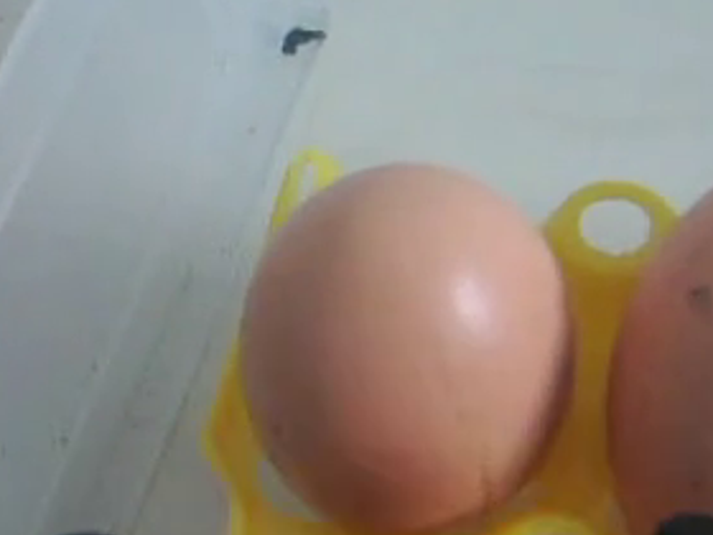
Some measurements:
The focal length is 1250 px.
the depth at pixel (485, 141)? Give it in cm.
It's 22.3 centimeters away.
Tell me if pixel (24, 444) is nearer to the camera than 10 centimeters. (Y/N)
N
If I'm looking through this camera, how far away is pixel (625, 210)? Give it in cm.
Roughly 17.3 centimeters.
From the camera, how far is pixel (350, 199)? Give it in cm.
Pixel (350, 199) sits about 14.4 centimeters away.
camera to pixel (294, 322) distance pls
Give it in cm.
Roughly 14.1 centimeters from the viewpoint.
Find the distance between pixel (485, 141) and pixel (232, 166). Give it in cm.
Around 4.5 centimeters, point to point.
